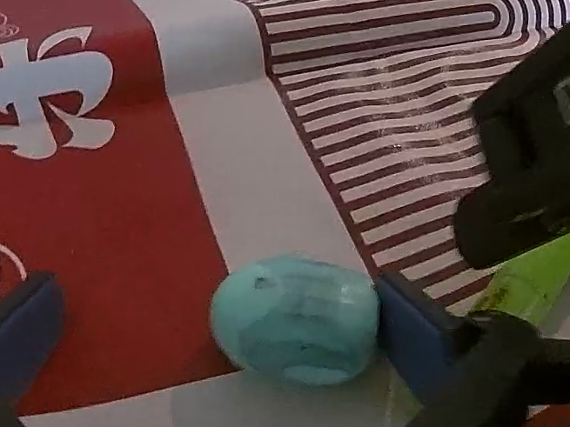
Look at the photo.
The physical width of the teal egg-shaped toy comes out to 39 millimeters.
